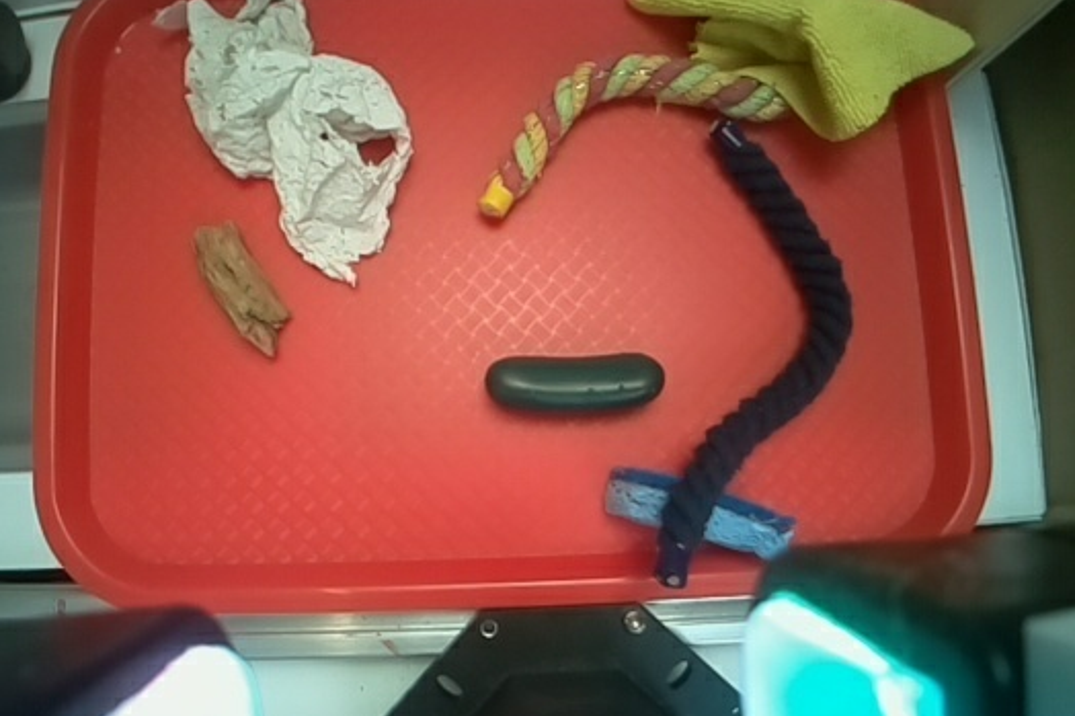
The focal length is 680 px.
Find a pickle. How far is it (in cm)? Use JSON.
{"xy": [577, 384], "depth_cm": 28.2}
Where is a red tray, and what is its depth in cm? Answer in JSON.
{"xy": [132, 526], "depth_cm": 29.0}
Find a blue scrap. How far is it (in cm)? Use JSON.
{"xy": [643, 501], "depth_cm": 27.8}
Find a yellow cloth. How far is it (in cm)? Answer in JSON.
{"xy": [809, 23], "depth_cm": 27.1}
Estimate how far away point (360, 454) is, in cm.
29.6
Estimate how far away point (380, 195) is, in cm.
30.1
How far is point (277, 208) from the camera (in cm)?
30.5
